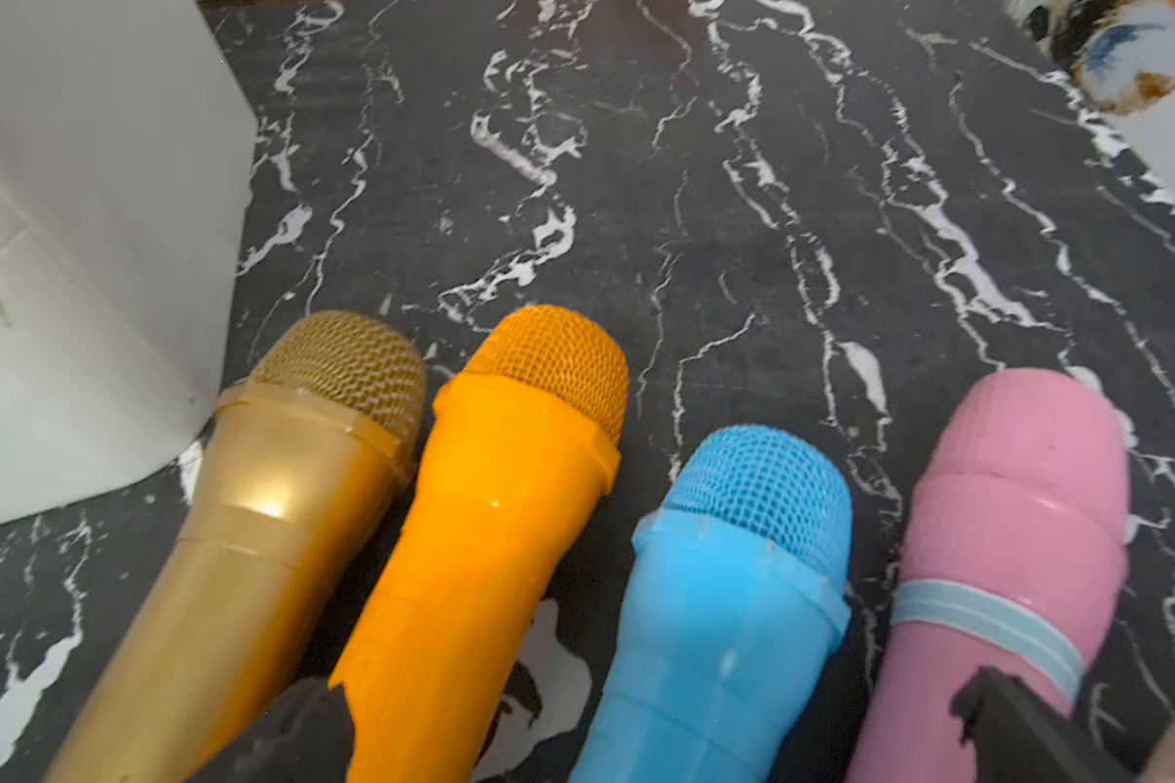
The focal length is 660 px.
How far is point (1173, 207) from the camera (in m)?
0.261
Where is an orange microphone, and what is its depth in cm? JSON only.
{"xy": [520, 461], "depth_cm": 14.6}
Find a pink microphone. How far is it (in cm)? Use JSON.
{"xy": [1013, 562], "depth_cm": 13.6}
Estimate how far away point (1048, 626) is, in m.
0.132
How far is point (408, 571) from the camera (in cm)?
13.7
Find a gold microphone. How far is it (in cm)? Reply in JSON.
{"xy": [306, 468], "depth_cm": 15.1}
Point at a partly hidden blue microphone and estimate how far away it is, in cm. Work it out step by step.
Pixel: (734, 611)
Edges: (613, 660), (796, 718)
Apparent size = sqrt((796 - 613)^2 + (718 - 660)^2) = 192 px
True size: about 3.6 cm
Depth = focal length * true size / apparent size = 660 * 3.6 / 192 = 12.4 cm
